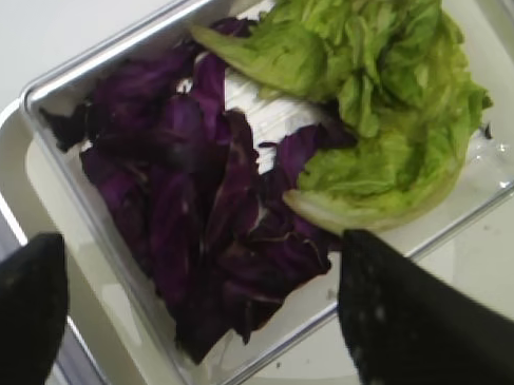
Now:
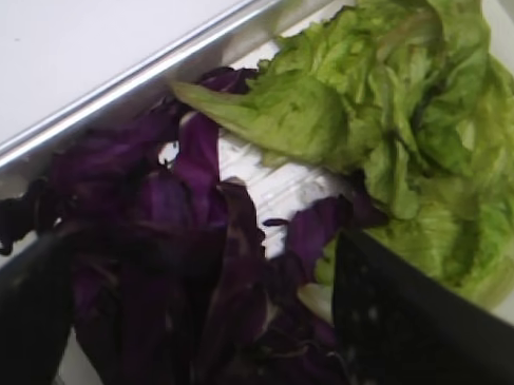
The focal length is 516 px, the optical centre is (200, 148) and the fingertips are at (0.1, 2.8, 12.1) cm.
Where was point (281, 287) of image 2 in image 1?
[270, 193]
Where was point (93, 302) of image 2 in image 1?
[127, 195]
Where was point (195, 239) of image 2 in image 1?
[206, 147]
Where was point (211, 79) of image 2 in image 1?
[221, 26]
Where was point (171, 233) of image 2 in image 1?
[187, 138]
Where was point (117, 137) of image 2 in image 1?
[148, 66]
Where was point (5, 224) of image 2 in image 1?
[63, 130]
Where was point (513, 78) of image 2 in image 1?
[459, 29]
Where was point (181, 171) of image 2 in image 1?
[195, 97]
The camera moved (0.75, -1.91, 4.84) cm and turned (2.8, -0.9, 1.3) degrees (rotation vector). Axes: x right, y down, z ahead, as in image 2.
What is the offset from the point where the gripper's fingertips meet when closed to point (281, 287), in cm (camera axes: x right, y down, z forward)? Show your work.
Match in image 1: (270, 193)
Lens distortion: small
Corrected for the turn = (270, 193) rotated by (-2.8, 0.9, -1.3) degrees = (280, 217)
Parallax in y = 217 - 287 = -70 px
Pixels from centre = 217 - 148 = 69 px
Depth = (focal length · move down - pixels from centre · move ahead) / parallax = (516 · (-1.91) - 69 · 4.84) / (-70) = (-985.56 - 333.96) / (-70) = -1319.52 / (-70) = 18.9 cm
Right of the camera = (x - centre x) · depth / focal length = (281 - 200) · 18.9 / 516 = 3.0 cm
Down from the camera = (y - centre y) · depth / focal length = (287 - 148) · 18.9 / 516 = 5.1 cm
Offset = (right, down, depth) - fingertips = (3.0, 5.1, 18.9) - (0.1, 2.8, 12.1) = (2.9, 2.3, 6.8) cm
Between the fingers? no
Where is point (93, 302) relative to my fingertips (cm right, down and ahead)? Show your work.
Match in image 1: (127, 195)
Lens distortion: small
Corrected for the turn = (127, 195) rotated by (-2.8, 0.9, -1.3) degrees = (136, 222)
Parallax in y = 222 - 302 = -80 px
Pixels from centre = 222 - 148 = 74 px
Depth = (focal length · move down - pixels from centre · move ahead) / parallax = (516 · (-1.91) - 74 · 4.84) / (-80) = (-985.56 - 358.16) / (-80) = -1343.72 / (-80) = 16.8 cm
Right of the camera = (x - centre x) · depth / focal length = (93 - 200) · 16.8 / 516 = -3.5 cm
Down from the camera = (y - centre y) · depth / focal length = (302 - 148) · 16.8 / 516 = 5.0 cm
Offset = (right, down, depth) - fingertips = (-3.5, 5.0, 16.8) - (0.1, 2.8, 12.1) = (-3.6, 2.2, 4.7) cm
Between the fingers? no
